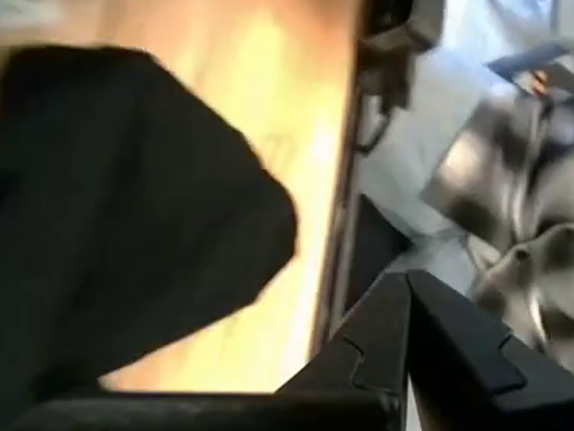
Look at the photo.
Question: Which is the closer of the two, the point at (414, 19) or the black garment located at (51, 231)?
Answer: black garment located at (51, 231)

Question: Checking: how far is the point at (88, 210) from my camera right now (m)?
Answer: 0.223

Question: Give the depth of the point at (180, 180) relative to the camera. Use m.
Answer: 0.255

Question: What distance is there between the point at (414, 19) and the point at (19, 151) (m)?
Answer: 0.225

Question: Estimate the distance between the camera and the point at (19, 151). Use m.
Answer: 0.213

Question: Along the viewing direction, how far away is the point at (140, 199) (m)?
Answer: 0.244

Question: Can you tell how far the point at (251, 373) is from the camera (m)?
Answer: 0.272

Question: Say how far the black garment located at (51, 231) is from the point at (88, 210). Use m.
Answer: 0.016

